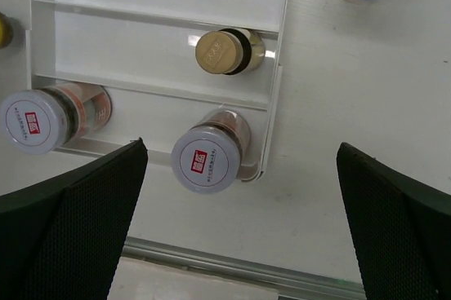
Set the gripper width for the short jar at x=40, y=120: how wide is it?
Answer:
It's about 59mm across.
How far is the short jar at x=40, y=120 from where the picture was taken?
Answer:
291mm from the camera.
